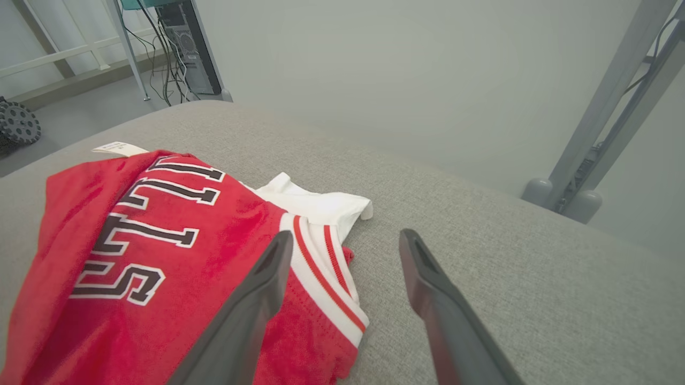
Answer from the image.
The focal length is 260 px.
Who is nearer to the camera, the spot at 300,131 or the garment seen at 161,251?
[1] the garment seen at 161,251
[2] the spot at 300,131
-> 1
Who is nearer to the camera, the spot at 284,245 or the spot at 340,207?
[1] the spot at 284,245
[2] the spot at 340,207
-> 1
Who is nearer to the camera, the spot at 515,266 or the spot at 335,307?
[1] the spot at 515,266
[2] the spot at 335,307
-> 2
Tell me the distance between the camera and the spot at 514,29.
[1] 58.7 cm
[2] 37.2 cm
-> 2
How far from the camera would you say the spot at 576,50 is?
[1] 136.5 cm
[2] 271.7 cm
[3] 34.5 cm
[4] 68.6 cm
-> 3
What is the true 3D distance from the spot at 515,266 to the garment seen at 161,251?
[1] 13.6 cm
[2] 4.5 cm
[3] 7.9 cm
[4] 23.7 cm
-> 4
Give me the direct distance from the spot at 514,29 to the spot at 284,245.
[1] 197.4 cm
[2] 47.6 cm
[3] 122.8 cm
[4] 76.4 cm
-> 2
